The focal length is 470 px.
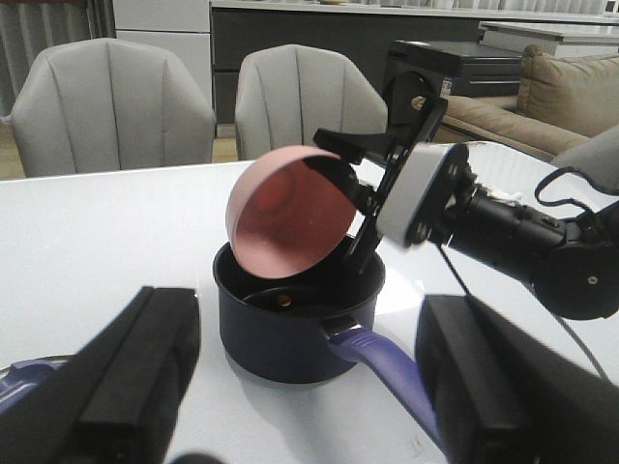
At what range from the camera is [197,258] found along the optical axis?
62.8cm

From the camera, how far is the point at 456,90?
1992 millimetres

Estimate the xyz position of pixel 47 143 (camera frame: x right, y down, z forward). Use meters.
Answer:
(-0.630, -0.161, 1.148)

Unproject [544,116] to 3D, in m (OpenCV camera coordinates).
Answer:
(0.911, -0.368, 1.866)

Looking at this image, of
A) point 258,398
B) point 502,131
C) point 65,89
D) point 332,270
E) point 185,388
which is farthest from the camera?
point 502,131

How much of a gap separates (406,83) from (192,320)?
2268mm

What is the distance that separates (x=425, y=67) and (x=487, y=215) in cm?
193.1

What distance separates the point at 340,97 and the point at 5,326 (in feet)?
3.699

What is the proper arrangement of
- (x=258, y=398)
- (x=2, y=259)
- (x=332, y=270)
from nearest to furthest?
(x=258, y=398) < (x=332, y=270) < (x=2, y=259)

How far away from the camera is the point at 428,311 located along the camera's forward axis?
0.344 feet

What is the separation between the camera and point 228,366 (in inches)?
18.05

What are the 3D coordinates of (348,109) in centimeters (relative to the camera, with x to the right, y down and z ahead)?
(11.6, -30.6, 143.4)

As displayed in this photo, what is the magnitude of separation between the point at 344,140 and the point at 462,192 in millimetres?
109

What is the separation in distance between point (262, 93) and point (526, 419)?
133.8 centimetres

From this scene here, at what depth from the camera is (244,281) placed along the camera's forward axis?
534 millimetres

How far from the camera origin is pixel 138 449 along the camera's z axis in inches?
2.95

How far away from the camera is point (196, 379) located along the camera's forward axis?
0.443 metres

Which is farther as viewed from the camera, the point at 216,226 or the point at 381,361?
the point at 216,226

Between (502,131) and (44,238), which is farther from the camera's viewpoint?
(502,131)

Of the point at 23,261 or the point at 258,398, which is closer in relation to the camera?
the point at 258,398

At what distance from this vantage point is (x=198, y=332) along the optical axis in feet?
0.363

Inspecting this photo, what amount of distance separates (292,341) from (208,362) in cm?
10.2

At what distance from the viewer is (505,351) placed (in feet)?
0.285
